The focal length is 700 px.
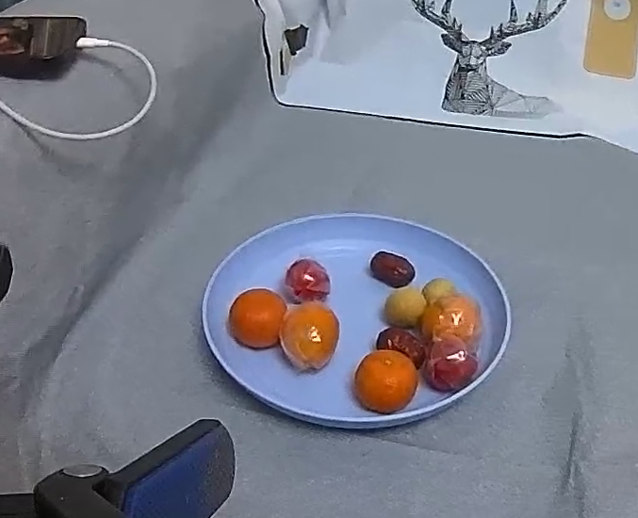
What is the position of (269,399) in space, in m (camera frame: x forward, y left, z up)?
(0.405, 0.030, -0.081)

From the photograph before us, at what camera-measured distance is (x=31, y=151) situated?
0.43 m

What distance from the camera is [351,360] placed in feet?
1.47

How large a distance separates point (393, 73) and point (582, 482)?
0.54m

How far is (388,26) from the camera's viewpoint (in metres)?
0.79

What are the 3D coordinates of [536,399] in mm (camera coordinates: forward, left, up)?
(416, -133, -88)

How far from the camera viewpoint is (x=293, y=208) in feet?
1.96

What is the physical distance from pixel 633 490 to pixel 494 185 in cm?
33.2

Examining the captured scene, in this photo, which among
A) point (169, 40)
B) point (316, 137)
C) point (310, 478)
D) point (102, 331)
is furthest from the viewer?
point (316, 137)

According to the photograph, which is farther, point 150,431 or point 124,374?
point 124,374

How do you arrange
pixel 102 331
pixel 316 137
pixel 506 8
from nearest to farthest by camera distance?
pixel 102 331, pixel 316 137, pixel 506 8

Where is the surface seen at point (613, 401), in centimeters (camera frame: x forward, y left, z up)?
(40.8, -18.2, -9.1)

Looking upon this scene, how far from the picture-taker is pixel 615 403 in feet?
1.33

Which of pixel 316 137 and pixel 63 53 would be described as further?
pixel 316 137

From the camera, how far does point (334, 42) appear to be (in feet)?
2.61

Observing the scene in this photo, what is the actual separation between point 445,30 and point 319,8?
14.9 centimetres

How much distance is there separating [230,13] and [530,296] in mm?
383

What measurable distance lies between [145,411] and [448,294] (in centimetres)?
20.9

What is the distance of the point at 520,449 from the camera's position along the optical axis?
1.268ft

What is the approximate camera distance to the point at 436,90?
0.75 m

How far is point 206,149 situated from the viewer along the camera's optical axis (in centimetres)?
63.1

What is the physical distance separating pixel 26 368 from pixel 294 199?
0.28m

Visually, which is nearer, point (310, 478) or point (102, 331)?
point (310, 478)
